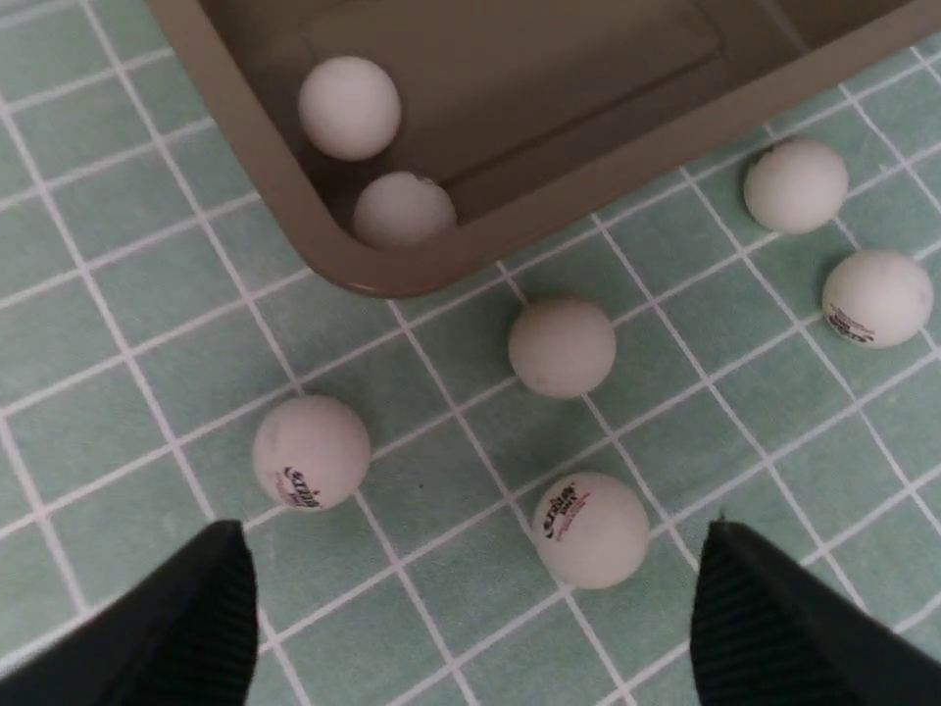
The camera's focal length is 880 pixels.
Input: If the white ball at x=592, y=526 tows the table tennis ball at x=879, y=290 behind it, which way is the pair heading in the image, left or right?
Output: left
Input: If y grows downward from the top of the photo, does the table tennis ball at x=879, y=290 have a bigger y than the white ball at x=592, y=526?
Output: no
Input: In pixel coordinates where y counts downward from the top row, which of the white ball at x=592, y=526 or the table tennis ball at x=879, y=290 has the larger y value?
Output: the white ball
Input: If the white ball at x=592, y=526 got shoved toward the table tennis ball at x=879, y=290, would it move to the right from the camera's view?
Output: yes
